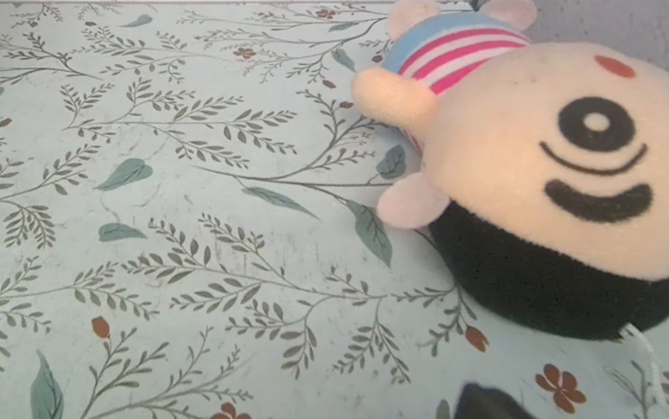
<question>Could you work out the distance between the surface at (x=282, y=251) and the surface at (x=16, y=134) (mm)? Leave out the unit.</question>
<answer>168</answer>
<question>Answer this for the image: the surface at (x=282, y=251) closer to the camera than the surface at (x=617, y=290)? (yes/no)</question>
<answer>no</answer>
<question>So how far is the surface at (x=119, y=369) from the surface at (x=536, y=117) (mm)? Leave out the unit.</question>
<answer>182</answer>
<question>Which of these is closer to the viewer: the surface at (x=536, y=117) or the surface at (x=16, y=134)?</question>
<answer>surface at (x=536, y=117)</answer>
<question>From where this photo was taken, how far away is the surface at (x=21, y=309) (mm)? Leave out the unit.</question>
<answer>221</answer>
